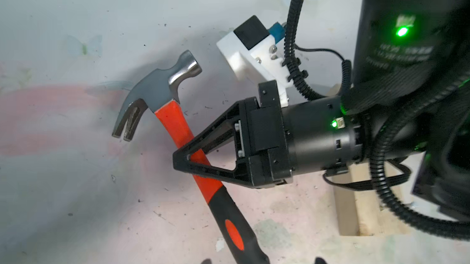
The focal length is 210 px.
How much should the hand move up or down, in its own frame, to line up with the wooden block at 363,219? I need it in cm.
11.0cm down.
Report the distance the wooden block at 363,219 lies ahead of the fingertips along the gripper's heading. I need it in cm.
13.1cm forward.
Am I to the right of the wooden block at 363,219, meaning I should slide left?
nope
